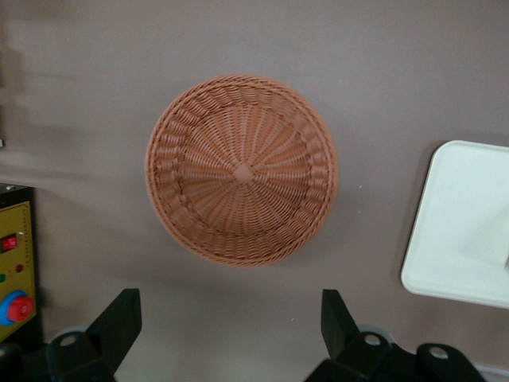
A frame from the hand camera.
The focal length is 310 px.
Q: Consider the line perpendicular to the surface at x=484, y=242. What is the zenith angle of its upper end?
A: 1°
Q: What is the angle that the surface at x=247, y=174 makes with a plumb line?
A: 89°
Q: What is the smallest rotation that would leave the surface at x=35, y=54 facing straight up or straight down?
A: 0°
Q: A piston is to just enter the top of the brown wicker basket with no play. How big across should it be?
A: 10.8 inches
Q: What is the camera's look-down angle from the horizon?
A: 78°
